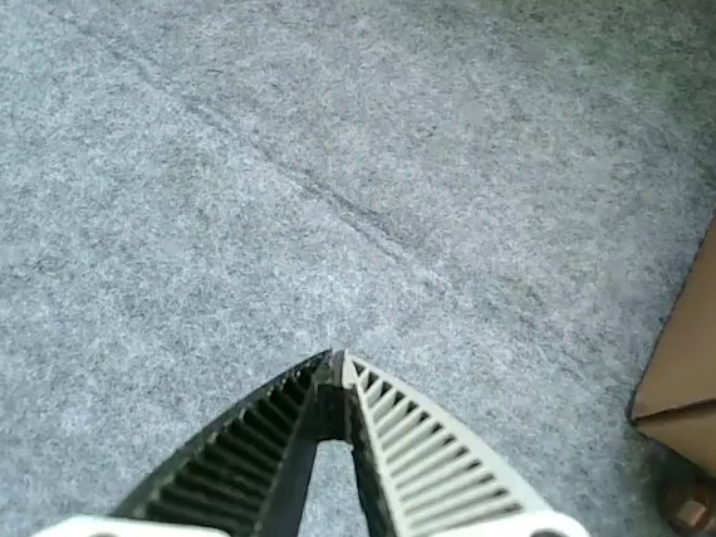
### Estimate how far from the lens point <104, 37> is.
7.9 inches

### the depth at point <240, 410>?
4.1 inches

### Compare point <641, 157> with point <226, 229>: which one is closer to the camera?
point <226, 229>

### Report the depth value at point <235, 337>.
6.7 inches

